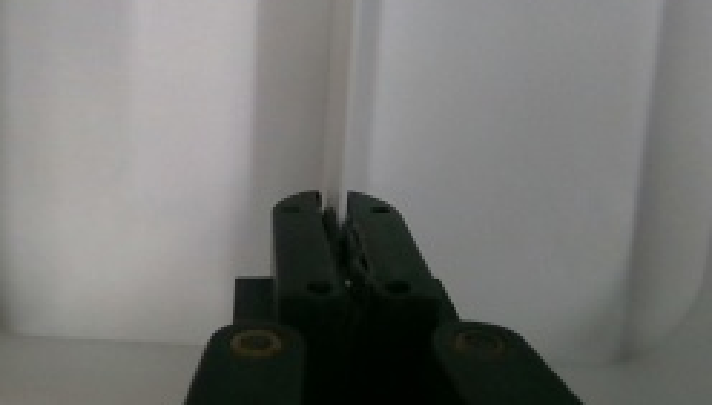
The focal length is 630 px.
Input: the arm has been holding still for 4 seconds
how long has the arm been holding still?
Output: 4 seconds
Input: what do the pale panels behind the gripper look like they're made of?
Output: smooth plastic, maybe
Input: distance from camera to the point at column 119, row 202?
Output: Somewhere near 113 millimetres.
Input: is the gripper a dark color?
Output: yes, the gripper is black.
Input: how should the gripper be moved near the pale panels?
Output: slowly, without bumping them
Input: Are the camera and the spot @ column 87, row 153 separated by more than 60 millimetres? True or false?
Output: True.
Input: For this image, determine the depth of the point at column 518, row 122.
Output: It's roughly 124 millimetres from the lens.
